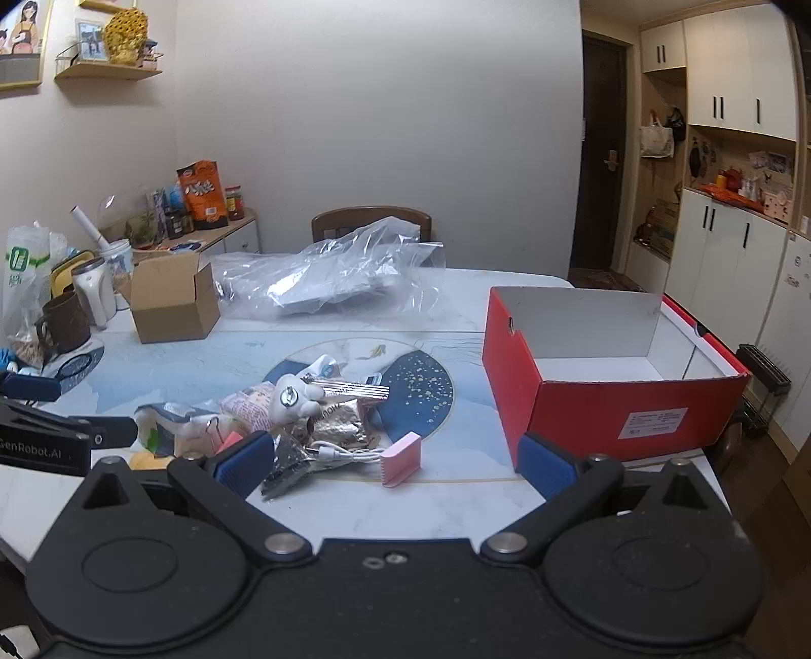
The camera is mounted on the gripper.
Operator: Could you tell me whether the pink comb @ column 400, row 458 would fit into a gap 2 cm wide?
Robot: no
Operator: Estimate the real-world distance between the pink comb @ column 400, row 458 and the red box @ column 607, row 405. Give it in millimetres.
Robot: 192 mm
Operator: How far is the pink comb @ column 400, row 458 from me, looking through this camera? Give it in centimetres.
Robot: 31.9 cm
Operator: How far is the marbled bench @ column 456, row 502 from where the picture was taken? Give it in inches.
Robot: 12.4 in
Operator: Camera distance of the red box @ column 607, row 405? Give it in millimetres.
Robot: 302 mm
